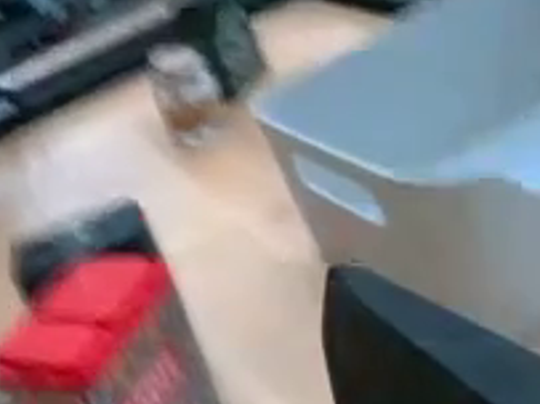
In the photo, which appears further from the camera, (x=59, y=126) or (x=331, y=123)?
(x=59, y=126)

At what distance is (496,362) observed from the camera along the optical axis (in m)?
0.09

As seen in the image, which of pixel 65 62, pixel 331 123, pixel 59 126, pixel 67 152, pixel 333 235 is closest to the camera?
pixel 333 235

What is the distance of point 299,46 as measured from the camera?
68.1 centimetres

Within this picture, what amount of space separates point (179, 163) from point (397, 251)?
237 mm

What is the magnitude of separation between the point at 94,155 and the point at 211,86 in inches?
3.93

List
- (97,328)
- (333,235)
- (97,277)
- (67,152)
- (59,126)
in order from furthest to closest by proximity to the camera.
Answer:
(59,126) → (67,152) → (333,235) → (97,277) → (97,328)

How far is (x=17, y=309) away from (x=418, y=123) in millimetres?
231

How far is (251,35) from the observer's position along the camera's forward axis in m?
0.64

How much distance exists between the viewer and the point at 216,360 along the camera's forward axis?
0.38 m

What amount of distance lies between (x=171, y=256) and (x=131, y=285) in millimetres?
167

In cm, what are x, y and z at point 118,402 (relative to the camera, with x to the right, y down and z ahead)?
(-5.0, 6.6, 28.6)

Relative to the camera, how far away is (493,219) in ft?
1.05

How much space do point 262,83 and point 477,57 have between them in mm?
194

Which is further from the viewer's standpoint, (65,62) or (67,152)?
(65,62)

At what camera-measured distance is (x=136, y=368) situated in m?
0.29

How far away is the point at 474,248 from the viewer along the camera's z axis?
32.7 cm

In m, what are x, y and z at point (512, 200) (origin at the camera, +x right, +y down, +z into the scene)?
(0.078, -0.001, 0.319)

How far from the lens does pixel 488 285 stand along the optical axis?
0.34m

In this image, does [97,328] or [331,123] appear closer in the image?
[97,328]

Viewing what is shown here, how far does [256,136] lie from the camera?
55.9 centimetres

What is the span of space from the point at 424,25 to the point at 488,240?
0.16 m

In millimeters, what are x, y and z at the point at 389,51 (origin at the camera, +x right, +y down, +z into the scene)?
(55, -74, 444)
